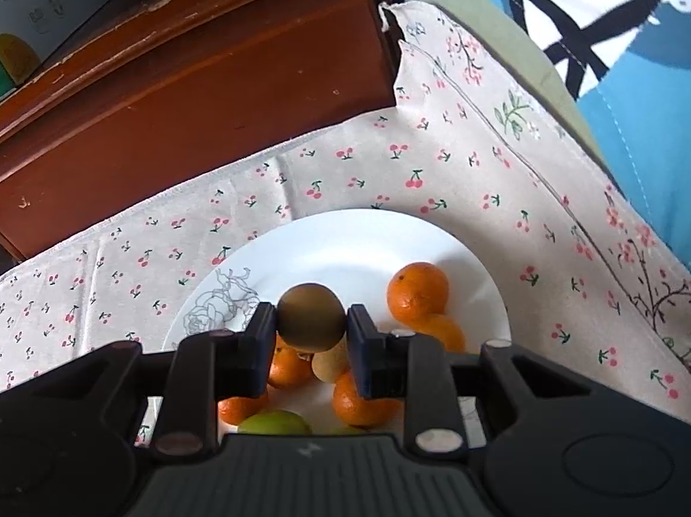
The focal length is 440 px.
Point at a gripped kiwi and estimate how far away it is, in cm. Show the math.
Position in the image: (311, 317)
Endpoints: (311, 283), (311, 354)
Apparent span = 354 - 283 = 71 px
Actual span ≈ 2.3 cm
Depth = focal length * actual span / apparent span = 440 * 2.3 / 71 = 14.3 cm
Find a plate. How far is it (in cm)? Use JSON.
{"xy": [349, 238], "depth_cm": 28.0}
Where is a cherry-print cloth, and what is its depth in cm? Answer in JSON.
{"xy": [463, 179], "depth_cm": 28.6}
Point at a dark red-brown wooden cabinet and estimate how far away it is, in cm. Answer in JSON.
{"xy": [195, 96], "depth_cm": 33.9}
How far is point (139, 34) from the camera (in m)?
0.28
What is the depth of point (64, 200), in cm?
37.8
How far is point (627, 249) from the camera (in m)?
0.14
